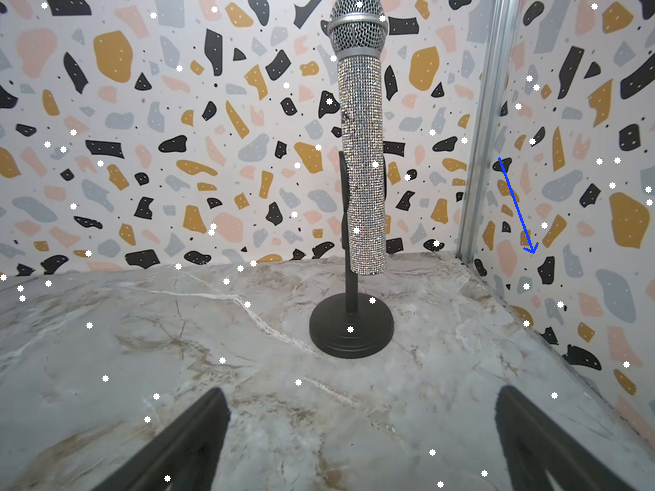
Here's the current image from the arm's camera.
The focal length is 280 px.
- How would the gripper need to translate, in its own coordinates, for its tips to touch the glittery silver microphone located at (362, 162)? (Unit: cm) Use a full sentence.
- For the jaws to reach the glittery silver microphone located at (362, 162), they need to travel 0.4 cm right, 3.6 cm up and 19.6 cm forward.
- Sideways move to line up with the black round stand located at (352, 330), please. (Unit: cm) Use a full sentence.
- Measured left/right from the fingertips, the black round stand located at (352, 330) sits 0.9 cm left.
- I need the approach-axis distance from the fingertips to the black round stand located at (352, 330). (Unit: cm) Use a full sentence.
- Depth-wise, along the approach, the black round stand located at (352, 330) lies in front of the fingers by 20.0 cm.
